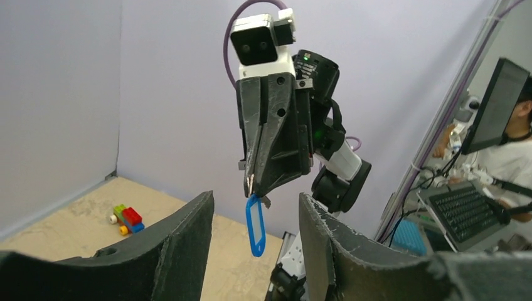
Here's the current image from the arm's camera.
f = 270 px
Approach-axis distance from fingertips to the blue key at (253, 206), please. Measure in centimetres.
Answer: 2.1 cm
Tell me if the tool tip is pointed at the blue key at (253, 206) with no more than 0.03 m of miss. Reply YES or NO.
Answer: NO
